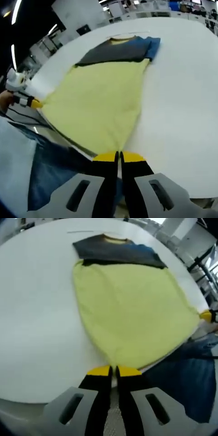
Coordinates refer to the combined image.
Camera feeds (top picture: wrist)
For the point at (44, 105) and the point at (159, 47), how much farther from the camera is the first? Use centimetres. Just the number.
9.2
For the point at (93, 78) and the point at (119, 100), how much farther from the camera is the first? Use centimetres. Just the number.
8.3
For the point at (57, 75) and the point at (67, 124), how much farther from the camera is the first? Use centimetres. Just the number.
27.3
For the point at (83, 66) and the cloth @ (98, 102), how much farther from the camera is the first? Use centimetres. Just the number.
15.0
